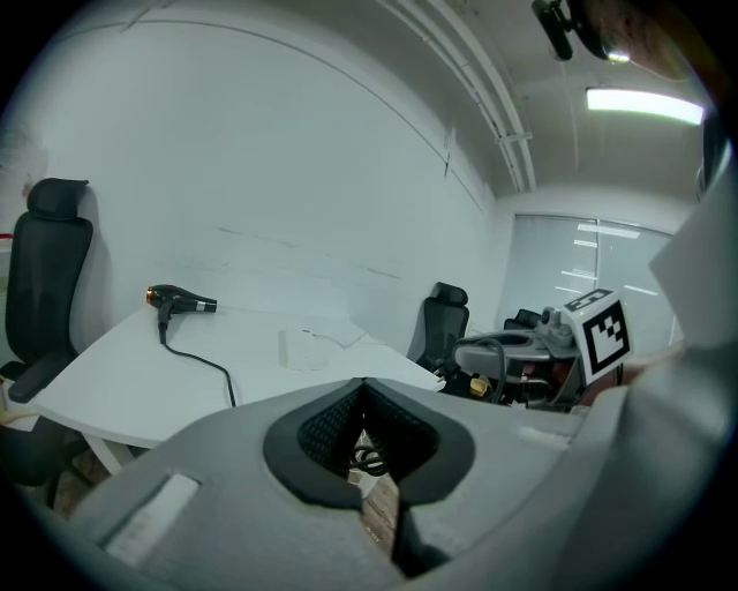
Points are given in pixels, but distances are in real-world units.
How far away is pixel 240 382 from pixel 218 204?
0.642 m

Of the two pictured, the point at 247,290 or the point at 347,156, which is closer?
the point at 247,290

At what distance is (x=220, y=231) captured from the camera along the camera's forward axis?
20.78 inches

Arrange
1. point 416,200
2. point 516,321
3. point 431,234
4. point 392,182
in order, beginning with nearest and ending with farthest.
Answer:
point 392,182 < point 416,200 < point 431,234 < point 516,321

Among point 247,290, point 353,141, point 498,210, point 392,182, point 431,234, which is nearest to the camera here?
point 247,290

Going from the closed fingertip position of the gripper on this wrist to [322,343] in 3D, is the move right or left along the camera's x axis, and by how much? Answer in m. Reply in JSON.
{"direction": "left", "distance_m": 0.163}

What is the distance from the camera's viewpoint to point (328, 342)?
595mm

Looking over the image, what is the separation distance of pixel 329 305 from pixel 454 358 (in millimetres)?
745

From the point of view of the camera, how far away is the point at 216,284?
554 millimetres

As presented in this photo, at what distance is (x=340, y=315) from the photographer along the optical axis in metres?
0.920

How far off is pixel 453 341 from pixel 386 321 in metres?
0.699

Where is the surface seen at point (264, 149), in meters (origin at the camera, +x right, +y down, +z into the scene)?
(-0.425, -0.597, 0.535)

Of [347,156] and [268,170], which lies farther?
[347,156]

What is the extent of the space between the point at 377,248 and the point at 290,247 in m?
0.481

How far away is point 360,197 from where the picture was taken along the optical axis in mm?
843

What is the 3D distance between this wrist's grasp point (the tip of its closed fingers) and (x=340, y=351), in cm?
47.4

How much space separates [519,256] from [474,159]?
1299mm

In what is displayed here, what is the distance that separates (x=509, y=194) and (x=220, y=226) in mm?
3112

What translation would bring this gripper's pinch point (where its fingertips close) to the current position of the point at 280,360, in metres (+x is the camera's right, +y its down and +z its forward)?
(-0.226, 0.116, 0.286)

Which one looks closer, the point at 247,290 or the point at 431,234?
the point at 247,290

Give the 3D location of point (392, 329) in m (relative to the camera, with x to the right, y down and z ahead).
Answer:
(0.175, 0.252, 1.185)

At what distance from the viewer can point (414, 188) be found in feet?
3.456

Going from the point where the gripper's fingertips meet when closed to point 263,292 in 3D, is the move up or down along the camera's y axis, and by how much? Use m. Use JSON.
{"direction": "up", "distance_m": 0.057}

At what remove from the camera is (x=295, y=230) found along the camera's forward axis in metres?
0.699

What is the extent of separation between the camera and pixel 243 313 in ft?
1.977

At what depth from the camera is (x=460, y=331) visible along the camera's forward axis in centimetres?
142.4

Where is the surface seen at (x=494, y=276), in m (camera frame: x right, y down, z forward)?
(1.625, -0.217, 1.942)
